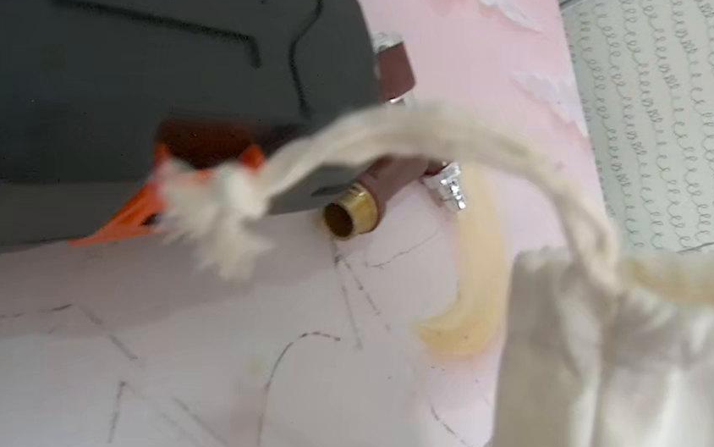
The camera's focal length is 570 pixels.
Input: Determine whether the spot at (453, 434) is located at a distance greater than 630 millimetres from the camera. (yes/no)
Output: No.
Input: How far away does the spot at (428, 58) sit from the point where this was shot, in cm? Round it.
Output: Depth: 39 centimetres.
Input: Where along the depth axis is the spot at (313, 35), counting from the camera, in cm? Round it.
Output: Maybe 18 centimetres.
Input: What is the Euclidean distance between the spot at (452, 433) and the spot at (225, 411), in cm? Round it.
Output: Approximately 14 centimetres.
